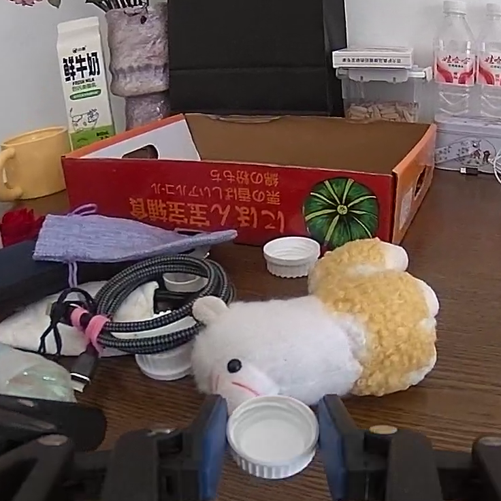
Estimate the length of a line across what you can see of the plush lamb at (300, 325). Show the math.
Physical size ≈ 11.7 cm
Edges: (194, 340), (437, 308)
Size in the image = √((437 − 194)² + (340 − 308)²) = 245 px
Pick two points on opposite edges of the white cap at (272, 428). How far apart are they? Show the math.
Physical size ≈ 2.2 cm
Edges: (272, 395), (272, 478)
Size in the image = 478 − 395 = 83 px
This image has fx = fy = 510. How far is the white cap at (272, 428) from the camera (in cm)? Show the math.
Distance from the camera = focal length × physical size / size in the image = 510 × 2.2 / 83 = 13.5 cm
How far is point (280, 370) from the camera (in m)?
0.220
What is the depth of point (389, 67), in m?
0.565
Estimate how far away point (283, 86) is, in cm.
66.9
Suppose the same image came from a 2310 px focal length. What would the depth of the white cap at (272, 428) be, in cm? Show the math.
Distance from the camera = focal length × physical size / size in the image = 2310 × 2.2 / 83 = 61.2 cm
